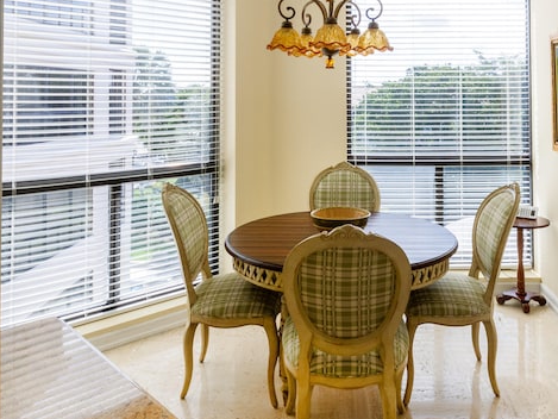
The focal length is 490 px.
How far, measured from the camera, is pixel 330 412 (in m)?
2.36

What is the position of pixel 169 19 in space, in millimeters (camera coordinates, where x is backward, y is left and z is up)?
(-3358, 745, 1296)

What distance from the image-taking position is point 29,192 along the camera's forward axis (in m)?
2.85

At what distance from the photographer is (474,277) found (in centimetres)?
273

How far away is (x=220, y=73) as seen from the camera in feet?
12.0

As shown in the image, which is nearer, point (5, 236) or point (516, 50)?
point (5, 236)

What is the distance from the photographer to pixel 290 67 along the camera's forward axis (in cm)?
381

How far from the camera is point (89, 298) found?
3.22m

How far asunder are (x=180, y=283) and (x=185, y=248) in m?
1.30

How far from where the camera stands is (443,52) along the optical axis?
384 centimetres

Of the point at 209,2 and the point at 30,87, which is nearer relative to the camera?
the point at 30,87

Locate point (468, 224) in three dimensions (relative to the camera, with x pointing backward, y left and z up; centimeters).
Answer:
(-397, -155, -12)

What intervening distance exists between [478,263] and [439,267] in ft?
1.94

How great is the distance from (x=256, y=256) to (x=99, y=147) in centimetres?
149

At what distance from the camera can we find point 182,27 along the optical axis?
3425 mm

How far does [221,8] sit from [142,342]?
2405 mm

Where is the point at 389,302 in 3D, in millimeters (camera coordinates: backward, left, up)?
(-1771, -401, -337)

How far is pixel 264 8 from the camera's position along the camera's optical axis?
3698mm

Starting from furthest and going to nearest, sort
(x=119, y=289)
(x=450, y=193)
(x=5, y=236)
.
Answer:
1. (x=450, y=193)
2. (x=119, y=289)
3. (x=5, y=236)

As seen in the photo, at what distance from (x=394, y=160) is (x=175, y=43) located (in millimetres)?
1889

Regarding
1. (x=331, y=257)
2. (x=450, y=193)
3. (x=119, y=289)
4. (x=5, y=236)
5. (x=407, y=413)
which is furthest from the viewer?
(x=450, y=193)

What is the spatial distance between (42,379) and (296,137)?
3122mm

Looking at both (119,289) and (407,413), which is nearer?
(407,413)
